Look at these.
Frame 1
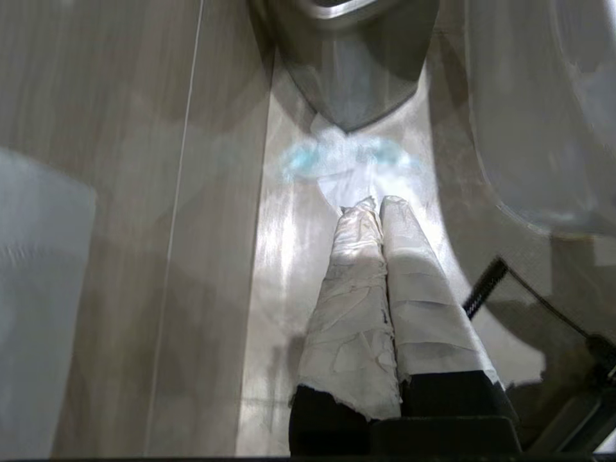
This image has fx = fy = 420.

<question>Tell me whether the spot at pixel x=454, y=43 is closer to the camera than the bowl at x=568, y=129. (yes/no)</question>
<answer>No.</answer>
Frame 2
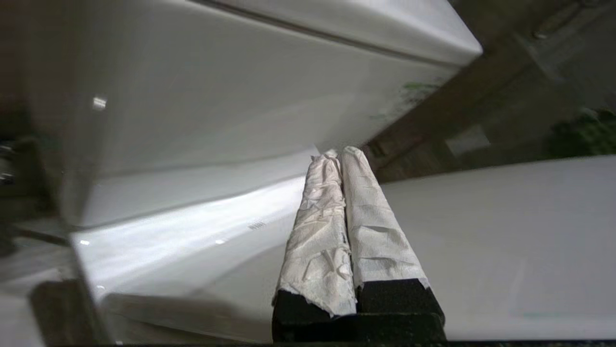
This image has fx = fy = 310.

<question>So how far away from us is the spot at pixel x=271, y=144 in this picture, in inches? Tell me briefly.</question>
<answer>It's roughly 12.8 inches from the lens.</answer>
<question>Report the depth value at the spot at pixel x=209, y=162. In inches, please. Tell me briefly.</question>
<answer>It's roughly 11.3 inches from the lens.</answer>
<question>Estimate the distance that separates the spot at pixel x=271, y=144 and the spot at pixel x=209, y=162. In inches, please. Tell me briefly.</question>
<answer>Somewhere around 2.7 inches.</answer>
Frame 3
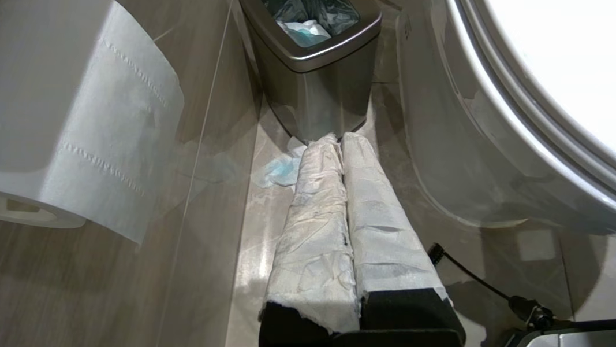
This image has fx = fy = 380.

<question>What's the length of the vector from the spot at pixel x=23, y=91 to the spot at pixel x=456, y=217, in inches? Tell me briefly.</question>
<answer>approx 26.9 inches</answer>
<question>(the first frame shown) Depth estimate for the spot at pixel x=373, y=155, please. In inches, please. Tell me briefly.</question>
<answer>Roughly 25.7 inches from the viewpoint.</answer>
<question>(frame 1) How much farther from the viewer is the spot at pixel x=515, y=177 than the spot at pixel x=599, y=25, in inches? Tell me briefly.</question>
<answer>That's about 11.0 inches.</answer>
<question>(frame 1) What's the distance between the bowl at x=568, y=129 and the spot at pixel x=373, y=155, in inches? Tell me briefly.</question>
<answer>Around 13.3 inches, point to point.</answer>
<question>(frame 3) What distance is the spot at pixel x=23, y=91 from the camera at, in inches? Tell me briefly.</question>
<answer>5.6 inches or so.</answer>
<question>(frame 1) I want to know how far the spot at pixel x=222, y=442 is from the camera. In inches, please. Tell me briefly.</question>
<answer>The camera is 21.7 inches from the spot at pixel x=222, y=442.</answer>
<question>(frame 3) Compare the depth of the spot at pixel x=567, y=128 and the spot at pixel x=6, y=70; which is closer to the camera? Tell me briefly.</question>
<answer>The nearer one is the spot at pixel x=6, y=70.</answer>
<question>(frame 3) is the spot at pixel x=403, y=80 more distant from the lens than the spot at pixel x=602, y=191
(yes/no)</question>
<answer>Yes.</answer>
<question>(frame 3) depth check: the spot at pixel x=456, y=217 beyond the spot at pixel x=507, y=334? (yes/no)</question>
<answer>Yes.</answer>
